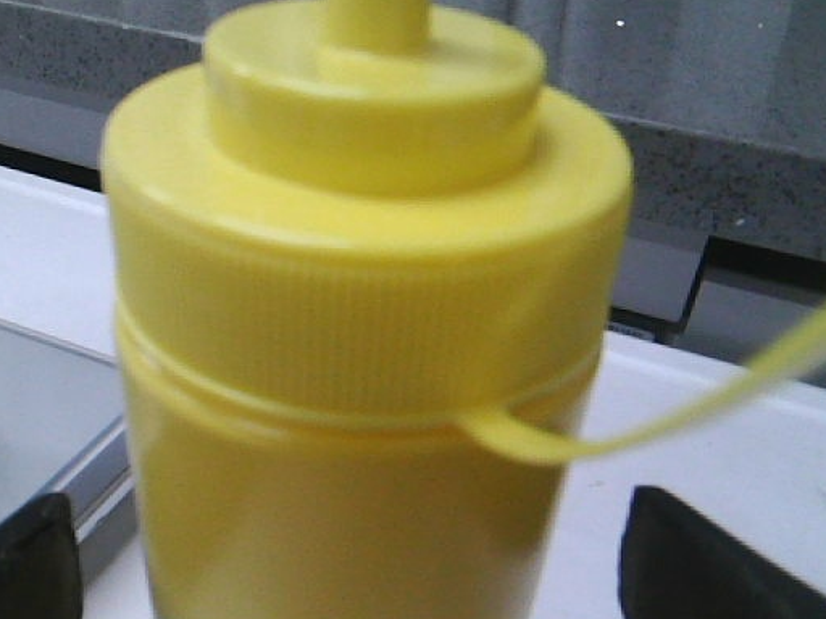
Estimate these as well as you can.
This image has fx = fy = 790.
The lateral shift required before the jaws line up with the bottle is 0.2 cm left.
The distance between the lens and the bottle is 7.6 cm.
Viewed through the wrist-mounted camera, the bottle is displaced vertically from the gripper's boresight by 4.1 cm up.
